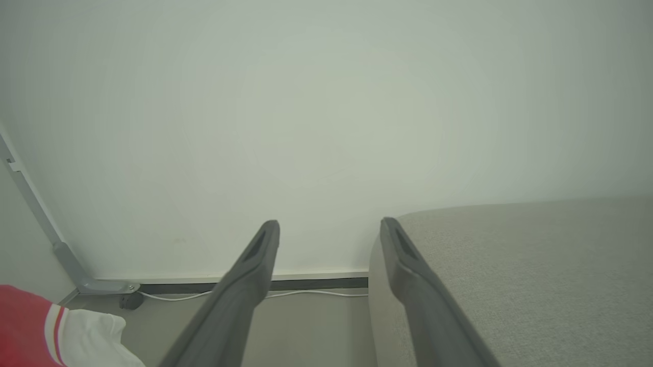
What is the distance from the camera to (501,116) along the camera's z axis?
57.4 centimetres

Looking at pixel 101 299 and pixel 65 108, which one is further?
pixel 101 299

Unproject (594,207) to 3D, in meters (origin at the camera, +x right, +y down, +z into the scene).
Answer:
(0.484, 0.009, 0.431)

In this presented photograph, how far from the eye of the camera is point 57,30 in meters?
0.540

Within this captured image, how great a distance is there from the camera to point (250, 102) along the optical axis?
0.592 metres

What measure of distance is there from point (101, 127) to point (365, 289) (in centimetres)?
86.6

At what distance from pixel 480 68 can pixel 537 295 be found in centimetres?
47.9

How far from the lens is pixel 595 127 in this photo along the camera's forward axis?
0.563m

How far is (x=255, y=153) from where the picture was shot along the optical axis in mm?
647

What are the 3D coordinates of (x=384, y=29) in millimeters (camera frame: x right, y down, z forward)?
(122, -355, 511)

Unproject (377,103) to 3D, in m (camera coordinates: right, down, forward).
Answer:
(0.120, -0.228, 0.578)

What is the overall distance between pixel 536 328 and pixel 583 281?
106 mm

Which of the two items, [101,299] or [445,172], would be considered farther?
[101,299]

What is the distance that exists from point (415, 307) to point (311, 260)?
738 mm

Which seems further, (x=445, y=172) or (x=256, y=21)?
(x=445, y=172)

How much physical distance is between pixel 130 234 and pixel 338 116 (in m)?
0.728

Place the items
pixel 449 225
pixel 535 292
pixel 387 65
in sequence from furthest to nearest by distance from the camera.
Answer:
pixel 387 65, pixel 449 225, pixel 535 292

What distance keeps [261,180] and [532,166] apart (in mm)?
696

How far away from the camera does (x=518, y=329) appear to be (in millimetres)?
248

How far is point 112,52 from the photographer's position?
558mm

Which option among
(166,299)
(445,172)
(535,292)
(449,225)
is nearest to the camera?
(535,292)

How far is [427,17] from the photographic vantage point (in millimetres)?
497

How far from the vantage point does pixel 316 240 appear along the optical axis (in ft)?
2.491
